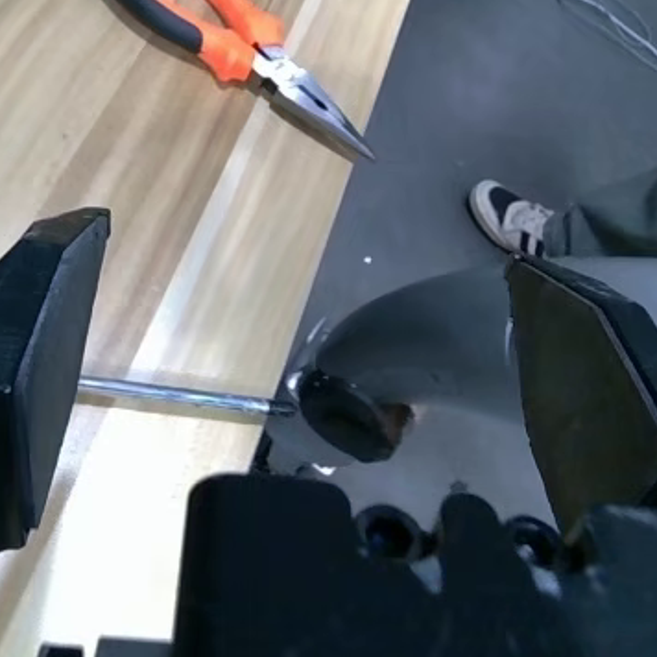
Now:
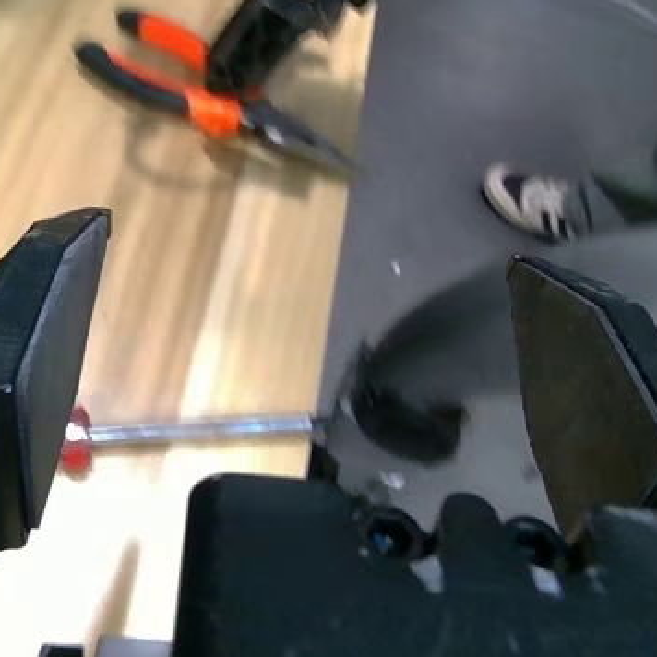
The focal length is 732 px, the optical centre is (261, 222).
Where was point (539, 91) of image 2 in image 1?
[544, 112]
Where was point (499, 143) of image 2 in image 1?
[490, 158]
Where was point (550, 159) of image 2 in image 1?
[535, 184]
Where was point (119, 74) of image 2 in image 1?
out of view
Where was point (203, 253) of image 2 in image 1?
[187, 203]
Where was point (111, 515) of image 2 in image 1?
hidden
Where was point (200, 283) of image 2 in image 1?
[177, 234]
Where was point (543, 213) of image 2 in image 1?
[523, 233]
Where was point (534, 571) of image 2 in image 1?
on the gripper
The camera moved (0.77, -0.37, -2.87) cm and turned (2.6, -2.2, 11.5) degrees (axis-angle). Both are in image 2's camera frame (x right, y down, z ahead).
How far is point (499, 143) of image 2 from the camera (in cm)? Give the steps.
Same point in image 1: (490, 158)
Lens distortion: small
Without the rotation = (490, 158) rotated by (-2.6, 2.2, -11.5) degrees = (506, 143)
Shift in x = 506 - 499 = 7 px, too small to triangulate
Depth by eye ~ 128.2 cm
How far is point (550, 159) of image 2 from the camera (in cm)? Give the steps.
Same point in image 1: (535, 184)
Lens distortion: small
Without the rotation = (535, 184) rotated by (-2.6, 2.2, -11.5) degrees = (556, 159)
Shift in x = 556 - 550 = 6 px, too small to triangulate
Depth by eye ~ 127.8 cm
